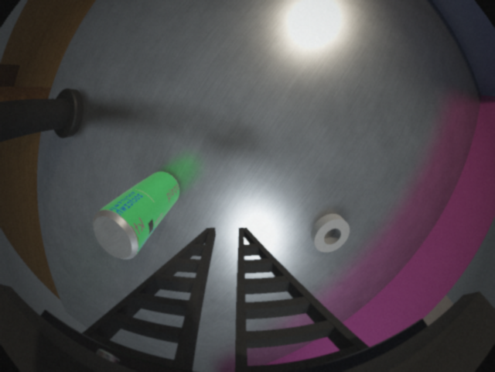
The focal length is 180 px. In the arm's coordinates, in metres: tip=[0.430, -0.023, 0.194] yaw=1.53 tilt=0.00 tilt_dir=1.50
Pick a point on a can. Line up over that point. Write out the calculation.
Can: at (134, 215)
Going straight down, the gripper lands at: (235, 166)
Gap right in the image ≈ -0.087 m
Gap up in the image ≈ -0.013 m
Image right, in the arm's axes = (cos(yaw), sin(yaw)) = (cos(1.53), sin(1.53)) = (0.041, 0.999)
Image up, in the arm's axes = (-sin(yaw), cos(yaw)) = (-0.999, 0.041)
Move = gap right × image right + gap up × image up = -0.087 × (0.041, 0.999) + (-0.013) × (-0.999, 0.041) = (0.009, -0.087) m
Goal = tip + move = (0.430, -0.023) + (0.009, -0.087) = (0.439, -0.110) m
Length of the move = √(0.009² + (-0.087)²) = 0.087 m
Lined up before the move (within 0.02 m)? 0.087 ≥ 0.02, so no
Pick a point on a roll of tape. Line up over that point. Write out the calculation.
Roll of tape: at (324, 227)
Going straight down, the gripper lands at: (235, 166)
Gap right in the image ≈ 0.133 m
Gap up in the image ≈ -0.093 m
Image right, in the arm's axes = (cos(yaw), sin(yaw)) = (cos(1.53), sin(1.53)) = (0.041, 0.999)
Image up, in the arm's axes = (-sin(yaw), cos(yaw)) = (-0.999, 0.041)
Move = gap right × image right + gap up × image up = 0.133 × (0.041, 0.999) + (-0.093) × (-0.999, 0.041) = (0.098, 0.129) m
Goal = tip + move = (0.430, -0.023) + (0.098, 0.129) = (0.528, 0.106) m
Length of the move = √(0.098² + 0.129²) = 0.162 m
Lined up before the move (within 0.02 m)? 0.162 ≥ 0.02, so no
